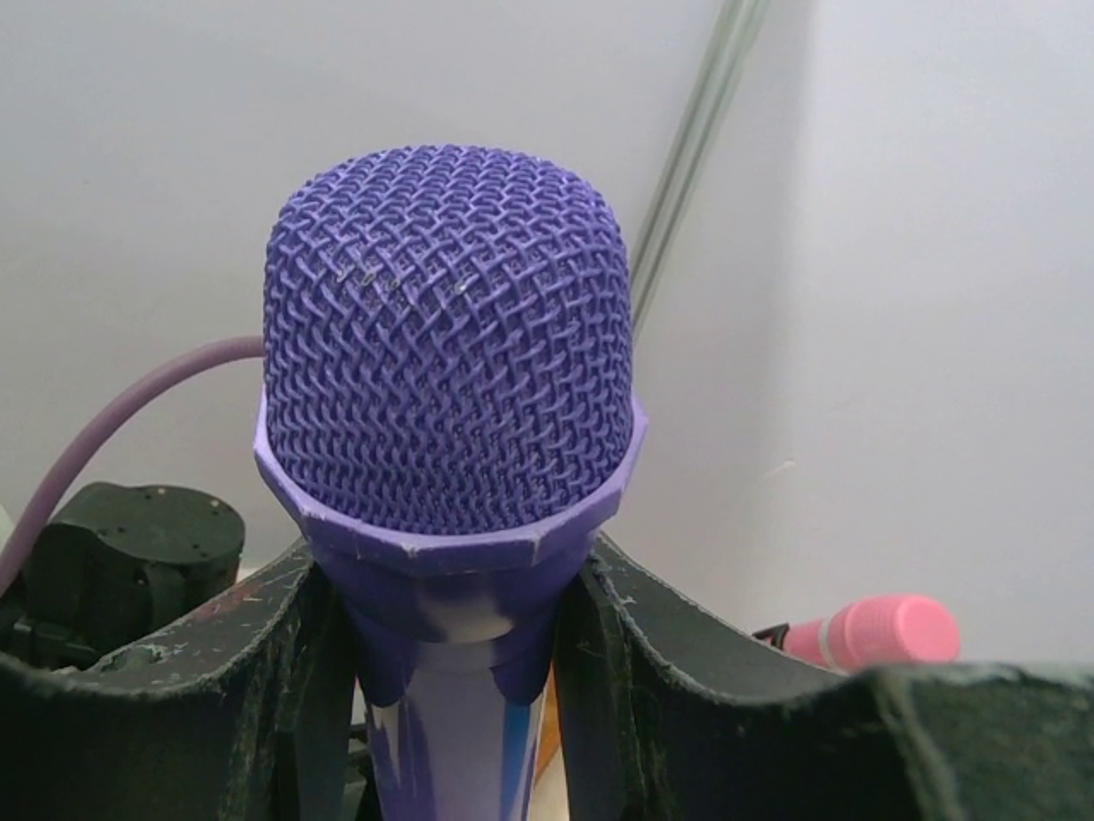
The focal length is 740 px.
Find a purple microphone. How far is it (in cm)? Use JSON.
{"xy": [452, 423], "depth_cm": 7.8}
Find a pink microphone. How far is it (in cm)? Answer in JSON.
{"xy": [889, 628], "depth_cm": 37.5}
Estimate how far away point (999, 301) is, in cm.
58.6
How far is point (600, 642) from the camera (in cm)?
8.7
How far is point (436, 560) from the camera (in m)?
0.081
